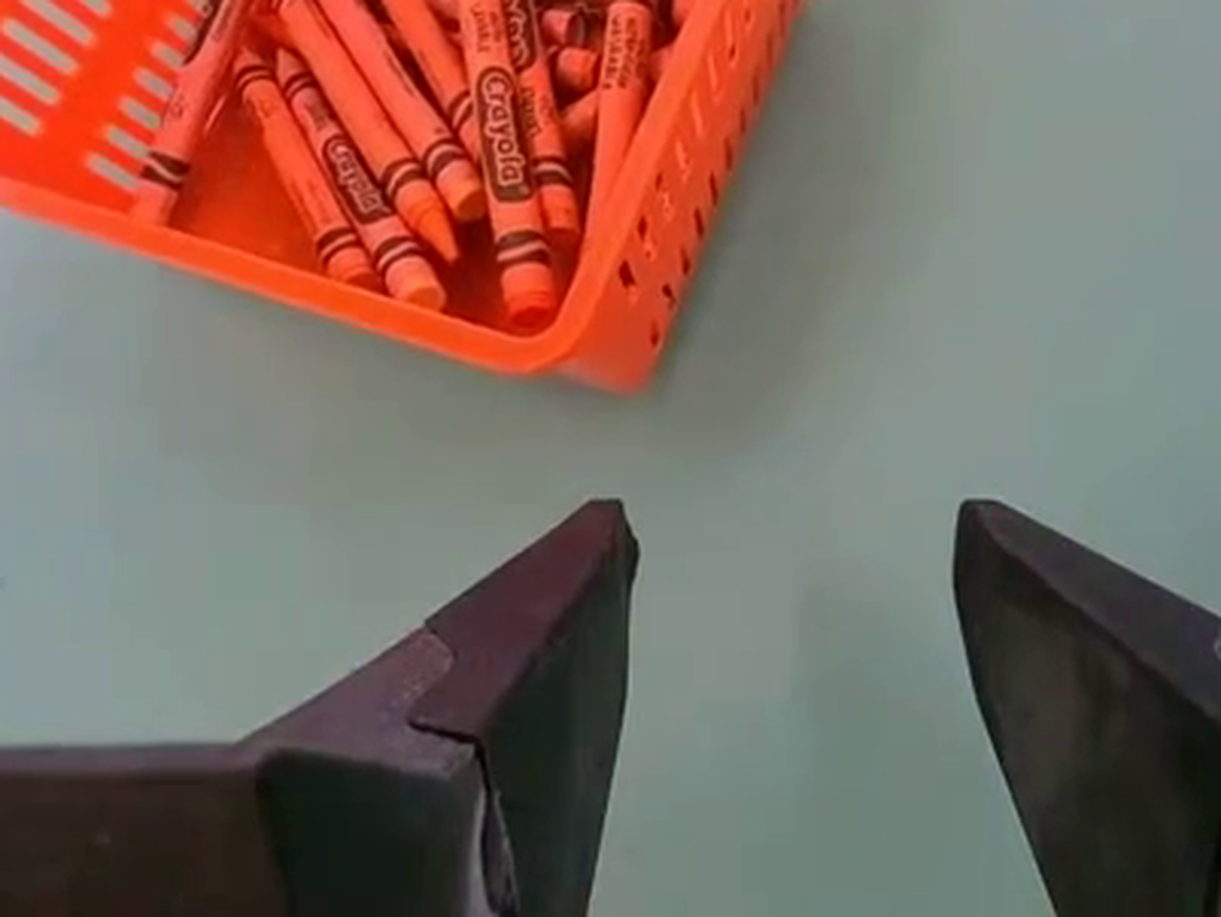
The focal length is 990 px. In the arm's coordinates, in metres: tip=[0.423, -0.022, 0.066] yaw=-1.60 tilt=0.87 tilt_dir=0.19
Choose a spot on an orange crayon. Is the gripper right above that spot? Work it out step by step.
Orange crayon: pixel (399, 174)
Where the gripper would land: (851, 650)
Gap right in the image ≈ -0.074 m
Gap up in the image ≈ 0.085 m
Image right, in the arm's axes = (cos(yaw), sin(yaw)) = (cos(-1.60), sin(-1.60)) = (-0.029, -1.000)
Image up, in the arm's axes = (-sin(yaw), cos(yaw)) = (1.000, -0.029)
Move = gap right * image right + gap up * image up = -0.074 * (-0.029, -1.000) + 0.085 * (1.000, -0.029) = (0.087, 0.072) m
Goal = tip + move = (0.423, -0.022) + (0.087, 0.072) = (0.510, 0.050) m
Length of the move = sqrt(0.087^2 + 0.072^2) = 0.113 m
Lined up (within 0.02 m)? 0.113 >= 0.02, so no
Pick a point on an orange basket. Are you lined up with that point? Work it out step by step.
Orange basket: pixel (7, 98)
Where the gripper would land: (851, 650)
Gap right in the image ≈ -0.145 m
Gap up in the image ≈ 0.101 m
Image right, in the arm's axes = (cos(yaw), sin(yaw)) = (cos(-1.60), sin(-1.60)) = (-0.029, -1.000)
Image up, in the arm's axes = (-sin(yaw), cos(yaw)) = (1.000, -0.029)
Move = gap right * image right + gap up * image up = -0.145 * (-0.029, -1.000) + 0.101 * (1.000, -0.029) = (0.105, 0.142) m
Goal = tip + move = (0.423, -0.022) + (0.105, 0.142) = (0.528, 0.120) m
Length of the move = sqrt(0.105^2 + 0.142^2) = 0.177 m
Lined up (within 0.02 m)? 0.177 >= 0.02, so no
